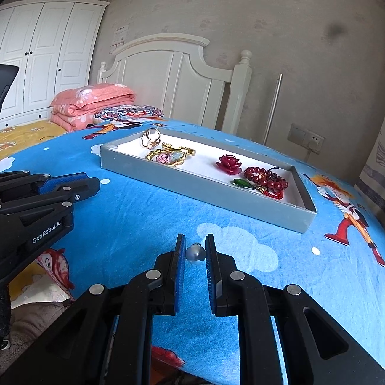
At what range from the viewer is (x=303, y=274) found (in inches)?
5.40

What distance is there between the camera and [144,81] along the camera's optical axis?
1126mm

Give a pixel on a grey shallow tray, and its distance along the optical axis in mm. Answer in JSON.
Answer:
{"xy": [194, 189], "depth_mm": 210}

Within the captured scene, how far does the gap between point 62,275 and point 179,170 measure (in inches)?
6.21

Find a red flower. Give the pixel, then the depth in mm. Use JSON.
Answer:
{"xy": [229, 164], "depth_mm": 285}

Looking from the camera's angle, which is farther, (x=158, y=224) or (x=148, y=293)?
(x=158, y=224)

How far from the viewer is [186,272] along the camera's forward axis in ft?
0.42

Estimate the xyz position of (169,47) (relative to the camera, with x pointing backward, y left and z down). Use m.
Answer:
(-0.911, 0.159, -0.954)

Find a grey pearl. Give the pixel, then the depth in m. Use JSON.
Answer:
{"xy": [195, 254], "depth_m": 0.122}

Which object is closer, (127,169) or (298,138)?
(127,169)

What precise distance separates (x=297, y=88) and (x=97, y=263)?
964mm

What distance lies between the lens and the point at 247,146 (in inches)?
19.43

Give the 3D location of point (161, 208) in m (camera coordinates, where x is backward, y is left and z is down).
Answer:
(-0.191, 0.033, 0.018)

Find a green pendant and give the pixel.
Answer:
[241,183]

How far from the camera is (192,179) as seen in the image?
204 mm

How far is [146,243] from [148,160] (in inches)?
4.09

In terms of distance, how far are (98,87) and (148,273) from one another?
53.50 inches

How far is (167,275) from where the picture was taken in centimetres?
8.1

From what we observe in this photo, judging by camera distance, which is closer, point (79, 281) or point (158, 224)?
point (79, 281)

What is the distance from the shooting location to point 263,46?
2.176ft

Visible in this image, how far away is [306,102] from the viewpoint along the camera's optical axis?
0.66 meters
